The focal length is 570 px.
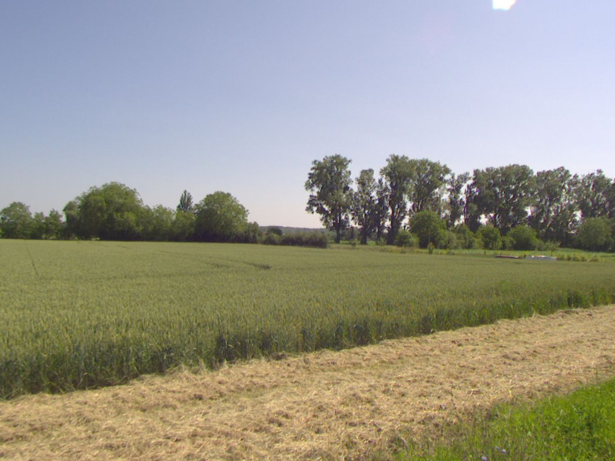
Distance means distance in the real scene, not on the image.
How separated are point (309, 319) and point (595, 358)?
4768 mm

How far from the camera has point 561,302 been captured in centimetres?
1790

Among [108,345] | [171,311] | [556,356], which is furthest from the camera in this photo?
[171,311]

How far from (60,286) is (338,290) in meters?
8.14

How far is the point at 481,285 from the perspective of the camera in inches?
688

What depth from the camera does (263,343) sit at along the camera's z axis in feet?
31.4

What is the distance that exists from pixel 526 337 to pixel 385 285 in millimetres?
7119

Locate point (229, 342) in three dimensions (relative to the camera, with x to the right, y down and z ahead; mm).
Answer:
(-1261, 1759, 9090)

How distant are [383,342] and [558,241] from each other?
2691 inches

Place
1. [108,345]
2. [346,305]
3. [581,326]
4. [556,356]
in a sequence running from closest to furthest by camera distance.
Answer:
[108,345] < [556,356] < [346,305] < [581,326]

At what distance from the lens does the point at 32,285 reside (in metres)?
16.3

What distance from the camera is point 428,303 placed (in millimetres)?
13363

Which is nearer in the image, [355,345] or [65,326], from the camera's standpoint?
[65,326]

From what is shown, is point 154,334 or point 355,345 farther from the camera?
point 355,345

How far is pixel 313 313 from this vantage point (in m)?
11.8

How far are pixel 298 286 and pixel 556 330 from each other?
7563 millimetres

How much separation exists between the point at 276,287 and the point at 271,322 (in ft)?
24.6

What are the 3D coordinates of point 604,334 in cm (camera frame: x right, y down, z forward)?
(629, 214, 1231)

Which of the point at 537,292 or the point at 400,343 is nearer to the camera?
the point at 400,343

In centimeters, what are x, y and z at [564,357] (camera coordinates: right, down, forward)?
(415, 197, 932)

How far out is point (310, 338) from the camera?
1033 centimetres

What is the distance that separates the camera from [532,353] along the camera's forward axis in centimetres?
979

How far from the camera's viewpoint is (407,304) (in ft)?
44.5
